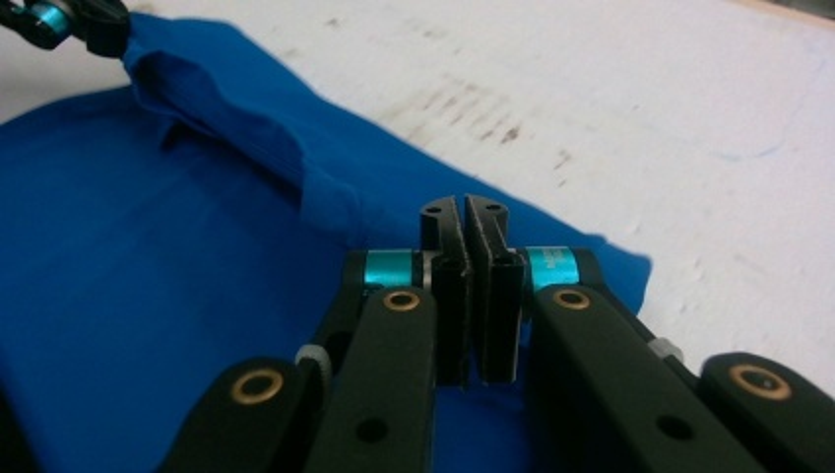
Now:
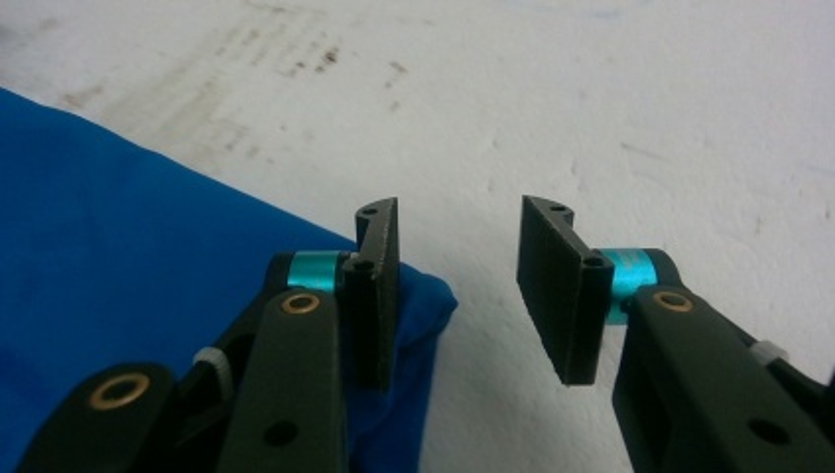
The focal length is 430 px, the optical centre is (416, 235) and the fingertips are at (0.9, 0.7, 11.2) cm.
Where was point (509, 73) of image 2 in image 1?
[651, 182]
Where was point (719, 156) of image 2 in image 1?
[812, 283]
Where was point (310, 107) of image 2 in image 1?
[497, 166]
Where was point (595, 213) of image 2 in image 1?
[711, 300]
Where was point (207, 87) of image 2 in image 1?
[416, 131]
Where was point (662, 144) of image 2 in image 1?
[767, 264]
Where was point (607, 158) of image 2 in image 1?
[724, 263]
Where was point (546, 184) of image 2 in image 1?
[676, 268]
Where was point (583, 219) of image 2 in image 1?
[702, 301]
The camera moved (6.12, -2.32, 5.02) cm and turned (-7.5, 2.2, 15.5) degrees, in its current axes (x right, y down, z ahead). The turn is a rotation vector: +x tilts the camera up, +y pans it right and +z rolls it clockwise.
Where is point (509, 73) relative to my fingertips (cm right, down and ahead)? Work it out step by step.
Same point in image 1: (651, 182)
Lens distortion: small
Without the rotation = (651, 182) rotated by (7.5, -2.2, -15.5) degrees = (607, 65)
Shift in x = 607 - 509 = 98 px
Pixels from centre = 607 - 416 = 191 px
Depth = (focal length * move right - pixels from centre * move ahead) / shift = (430 * 6.12 - 191 * 5.02) / 98 = (2631.6 - 958.82) / 98 = 1672.78 / 98 = 17.1 cm
Right of the camera = (x - centre x) * depth / focal length = (509 - 416) * 17.1 / 430 = 3.7 cm
Down from the camera = (y - centre y) * depth / focal length = (73 - 235) * 17.1 / 430 = -6.4 cm
Offset = (right, down, depth) - fingertips = (3.7, -6.4, 17.1) - (0.9, 0.7, 11.2) = (2.8, -7.1, 5.9) cm
If I closed now, would that point be between the fingertips? no
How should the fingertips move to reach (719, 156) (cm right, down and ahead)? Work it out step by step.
Same point in image 1: (812, 283)
Lens distortion: small
Without the rotation = (812, 283) rotated by (7.5, -2.2, -15.5) degrees = (777, 124)
Shift in x = 777 - 719 = 58 px
Pixels from centre = 777 - 416 = 361 px
Depth = (focal length * move right - pixels from centre * move ahead) / shift = (430 * 6.12 - 361 * 5.02) / 58 = (2631.6 - 1812.22) / 58 = 819.38 / 58 = 14.1 cm
Right of the camera = (x - centre x) * depth / focal length = (719 - 416) * 14.1 / 430 = 9.9 cm
Down from the camera = (y - centre y) * depth / focal length = (156 - 235) * 14.1 / 430 = -2.6 cm
Offset = (right, down, depth) - fingertips = (9.9, -2.6, 14.1) - (0.9, 0.7, 11.2) = (9.0, -3.3, 2.9) cm
If I closed now, would that point be between the fingertips? no
